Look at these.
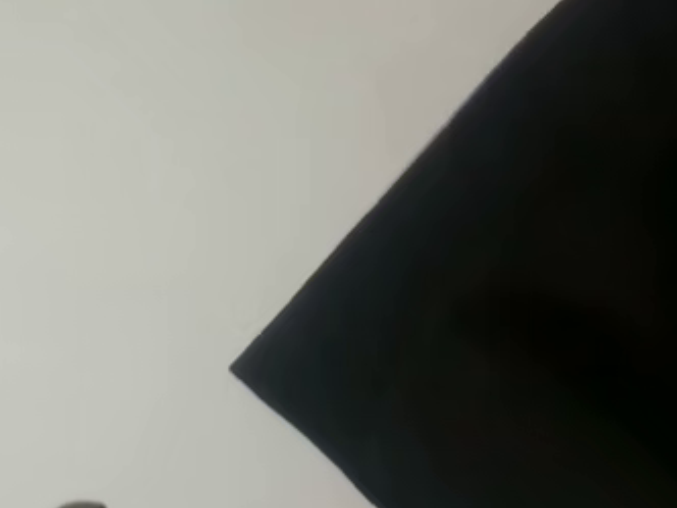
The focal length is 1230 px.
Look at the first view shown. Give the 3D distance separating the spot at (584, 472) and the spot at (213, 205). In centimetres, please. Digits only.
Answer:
9.7
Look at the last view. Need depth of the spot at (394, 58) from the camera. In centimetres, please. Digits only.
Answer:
25.1
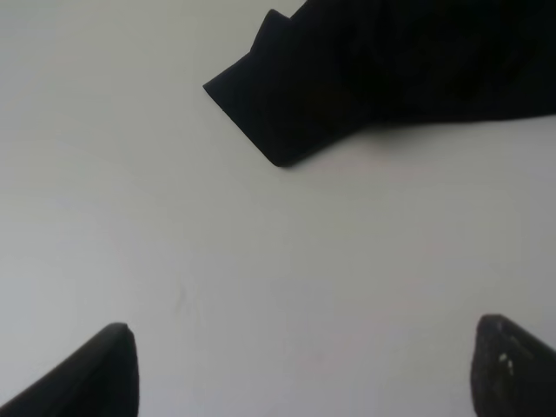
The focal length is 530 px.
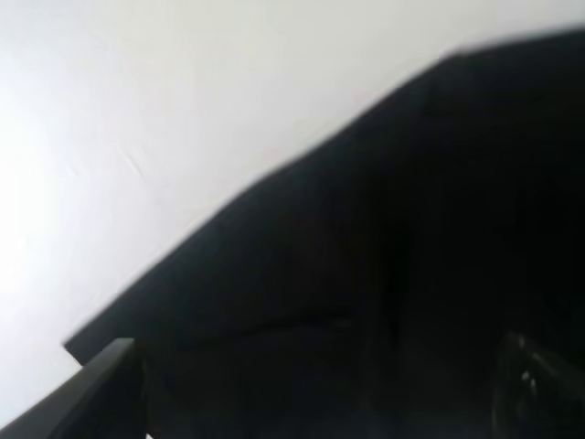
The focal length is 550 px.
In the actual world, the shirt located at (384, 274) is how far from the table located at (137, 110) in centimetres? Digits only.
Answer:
10.4
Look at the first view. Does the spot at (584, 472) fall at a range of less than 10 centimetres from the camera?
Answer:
No
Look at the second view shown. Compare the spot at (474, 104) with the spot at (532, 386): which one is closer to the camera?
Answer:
spot at (532, 386)
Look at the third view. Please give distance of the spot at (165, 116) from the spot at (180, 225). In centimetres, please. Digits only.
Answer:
3.9
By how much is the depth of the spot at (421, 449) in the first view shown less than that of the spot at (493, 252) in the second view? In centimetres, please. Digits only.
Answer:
11.5
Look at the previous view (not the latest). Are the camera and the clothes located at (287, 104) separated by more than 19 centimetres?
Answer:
Yes
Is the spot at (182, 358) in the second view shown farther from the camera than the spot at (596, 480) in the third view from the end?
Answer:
Yes
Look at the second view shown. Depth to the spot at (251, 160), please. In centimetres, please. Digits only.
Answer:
41.0
